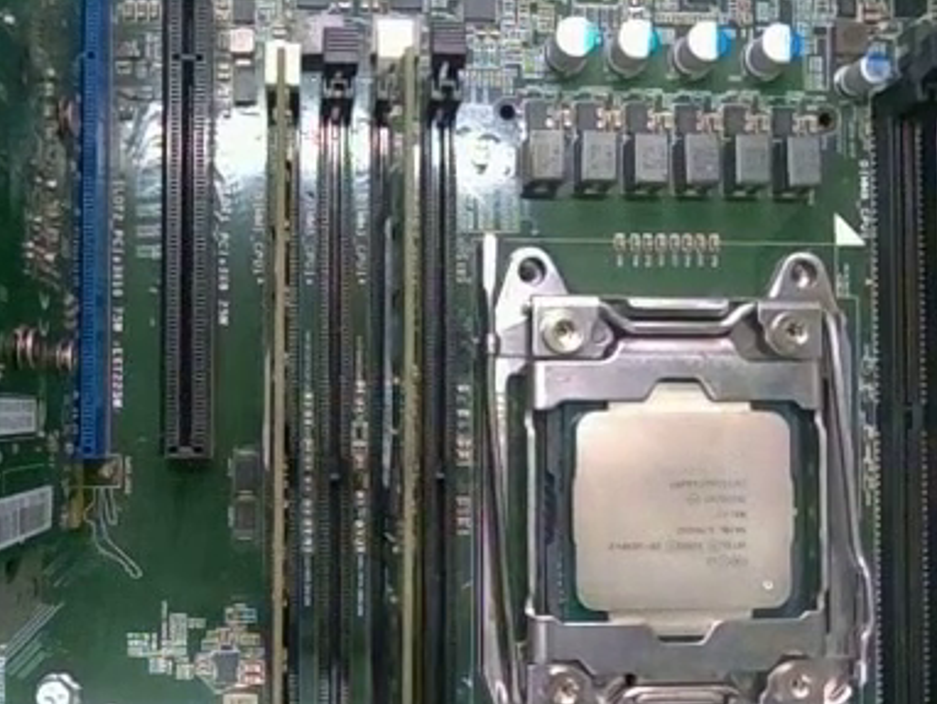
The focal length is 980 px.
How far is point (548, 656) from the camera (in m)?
0.188
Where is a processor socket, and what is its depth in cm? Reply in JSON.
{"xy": [690, 501], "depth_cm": 18.8}
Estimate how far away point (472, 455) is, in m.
0.192
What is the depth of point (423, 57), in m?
0.190
